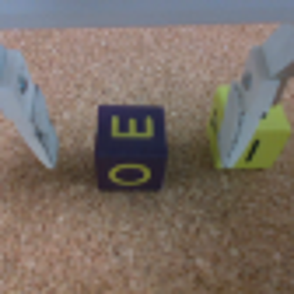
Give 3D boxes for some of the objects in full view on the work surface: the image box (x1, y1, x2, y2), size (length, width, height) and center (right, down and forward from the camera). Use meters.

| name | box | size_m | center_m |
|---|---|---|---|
| purple letter cube | [94, 105, 168, 189] | [0.035, 0.034, 0.034] | [-0.009, 0.002, 0.197] |

